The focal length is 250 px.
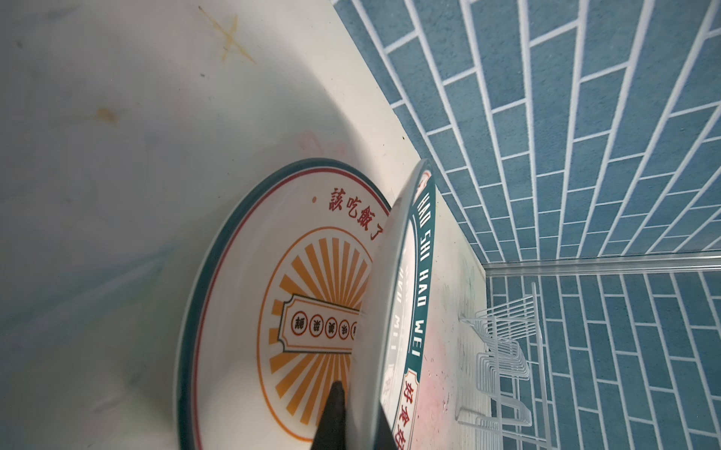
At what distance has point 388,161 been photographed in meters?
0.272

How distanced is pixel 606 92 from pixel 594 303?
1.888 ft

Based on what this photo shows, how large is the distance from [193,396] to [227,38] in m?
0.154

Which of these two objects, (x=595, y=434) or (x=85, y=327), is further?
(x=595, y=434)

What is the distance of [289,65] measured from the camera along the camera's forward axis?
16.4 centimetres

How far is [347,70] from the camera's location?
0.220 m

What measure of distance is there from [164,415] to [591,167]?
53.1 centimetres

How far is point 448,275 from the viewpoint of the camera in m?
0.417

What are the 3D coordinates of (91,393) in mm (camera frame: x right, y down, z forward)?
(-82, 43, 80)

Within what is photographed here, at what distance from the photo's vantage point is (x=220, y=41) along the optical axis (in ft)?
0.417

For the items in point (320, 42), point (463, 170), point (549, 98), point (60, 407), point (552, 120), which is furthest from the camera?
point (463, 170)

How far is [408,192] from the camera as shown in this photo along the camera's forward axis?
0.098 metres

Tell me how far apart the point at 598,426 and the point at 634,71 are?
0.675 meters

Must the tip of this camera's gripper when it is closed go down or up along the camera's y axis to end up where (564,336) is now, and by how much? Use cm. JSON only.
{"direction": "down", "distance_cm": 16.3}

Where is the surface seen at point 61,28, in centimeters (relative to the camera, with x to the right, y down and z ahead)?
(-9.4, -6.6, 8.2)

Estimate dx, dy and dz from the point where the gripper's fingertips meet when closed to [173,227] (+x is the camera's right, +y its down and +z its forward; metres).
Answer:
(-0.071, -0.058, 0.008)

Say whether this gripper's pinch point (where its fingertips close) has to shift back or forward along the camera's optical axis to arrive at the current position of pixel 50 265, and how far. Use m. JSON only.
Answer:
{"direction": "back", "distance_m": 0.019}

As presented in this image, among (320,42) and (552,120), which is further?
(552,120)

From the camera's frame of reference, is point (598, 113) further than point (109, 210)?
Yes

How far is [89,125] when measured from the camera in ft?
0.280

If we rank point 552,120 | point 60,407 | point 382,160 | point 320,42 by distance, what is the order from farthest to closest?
point 552,120 > point 382,160 > point 320,42 > point 60,407

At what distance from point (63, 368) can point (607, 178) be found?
0.585 meters

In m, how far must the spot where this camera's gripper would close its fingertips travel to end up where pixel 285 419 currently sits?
0.064

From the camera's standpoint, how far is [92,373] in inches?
3.15

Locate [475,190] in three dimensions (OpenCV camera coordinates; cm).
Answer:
(22.7, -9.4, 45.7)

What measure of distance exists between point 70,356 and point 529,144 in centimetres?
46.0

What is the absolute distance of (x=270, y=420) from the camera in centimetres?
13.0
